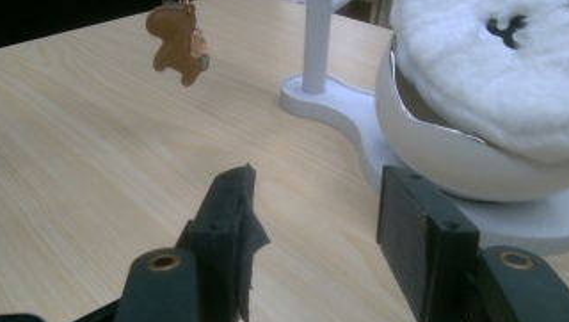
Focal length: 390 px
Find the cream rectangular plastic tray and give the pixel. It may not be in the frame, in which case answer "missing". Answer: missing
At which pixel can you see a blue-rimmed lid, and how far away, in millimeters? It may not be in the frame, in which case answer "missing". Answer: missing
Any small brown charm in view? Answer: yes
